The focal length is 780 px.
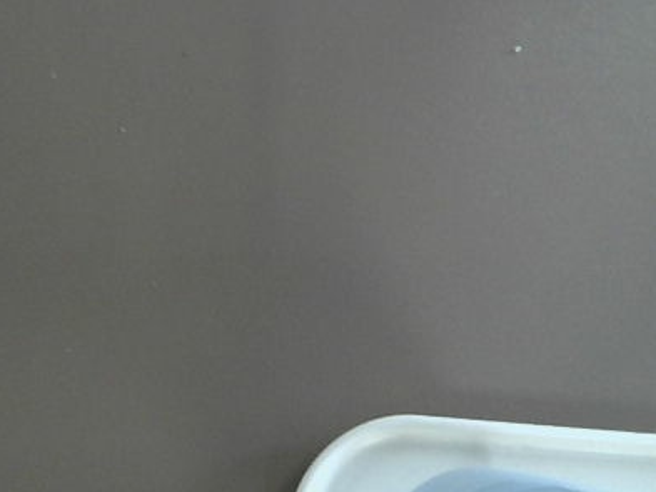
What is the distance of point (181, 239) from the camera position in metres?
0.240

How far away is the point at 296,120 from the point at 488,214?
0.069 meters

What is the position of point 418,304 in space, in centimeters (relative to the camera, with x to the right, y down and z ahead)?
(2.9, 1.9, 24.6)

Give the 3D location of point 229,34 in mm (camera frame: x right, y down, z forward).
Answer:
(-32, -68, 250)

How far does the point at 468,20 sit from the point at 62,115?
13.5 centimetres

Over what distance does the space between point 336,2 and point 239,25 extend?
0.108 feet

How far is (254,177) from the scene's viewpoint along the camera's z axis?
0.245 m

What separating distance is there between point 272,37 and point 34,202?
0.299ft

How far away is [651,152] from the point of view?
261 millimetres

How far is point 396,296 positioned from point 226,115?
79mm

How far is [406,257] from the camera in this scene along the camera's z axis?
9.74 inches

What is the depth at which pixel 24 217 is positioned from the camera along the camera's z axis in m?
0.236

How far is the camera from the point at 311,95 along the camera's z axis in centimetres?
25.1

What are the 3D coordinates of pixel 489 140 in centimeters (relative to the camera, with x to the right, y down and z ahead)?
(5.3, -3.5, 25.5)

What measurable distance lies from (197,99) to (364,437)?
0.117 meters

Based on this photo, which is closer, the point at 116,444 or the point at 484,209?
the point at 116,444

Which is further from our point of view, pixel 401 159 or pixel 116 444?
pixel 401 159

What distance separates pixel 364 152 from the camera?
250mm

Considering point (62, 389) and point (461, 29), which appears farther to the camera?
point (461, 29)

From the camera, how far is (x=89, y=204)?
23.9 cm

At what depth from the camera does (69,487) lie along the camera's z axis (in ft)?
0.747
